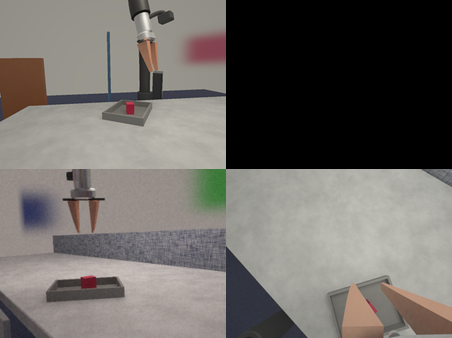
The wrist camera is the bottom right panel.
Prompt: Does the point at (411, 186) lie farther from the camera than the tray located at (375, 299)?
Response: Yes

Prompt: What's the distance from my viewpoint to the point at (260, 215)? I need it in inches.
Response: Approximately 14 in

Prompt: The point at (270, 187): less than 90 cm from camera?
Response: Yes

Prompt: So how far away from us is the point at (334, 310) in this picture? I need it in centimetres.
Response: Approximately 28 cm

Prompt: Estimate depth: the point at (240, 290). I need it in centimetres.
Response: Approximately 114 cm

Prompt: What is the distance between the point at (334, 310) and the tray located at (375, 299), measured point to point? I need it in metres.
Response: Approximately 0.12 m

